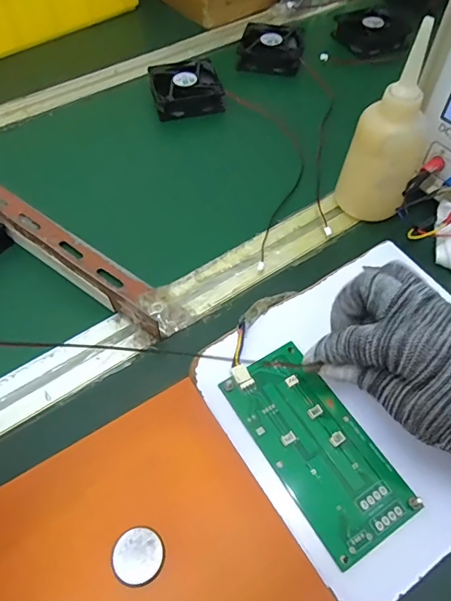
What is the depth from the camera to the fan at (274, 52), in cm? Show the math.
Opposite edges: (237, 49), (303, 49)
Real size across the view ~ 8.7 cm
Size in pixels = 303 - 237 = 66 px
Focal length ~ 450 px
Distance = focal length * real size / size in pixels = 450 * 8.7 / 66 = 59.3 cm
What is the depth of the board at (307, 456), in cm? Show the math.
Opposite edges: (247, 367), (383, 540)
Real size across the view ~ 14.4 cm
Size in pixels = sqrt((383 - 247)**2 + (540 - 367)**2) = 220 px
Distance = focal length * real size / size in pixels = 450 * 14.4 / 220 = 29.5 cm
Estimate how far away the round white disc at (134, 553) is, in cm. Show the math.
Opposite edges: (137, 527), (137, 587)
Real size across the view ~ 3.4 cm
Size in pixels = 587 - 527 = 60 px
Distance = focal length * real size / size in pixels = 450 * 3.4 / 60 = 25.5 cm
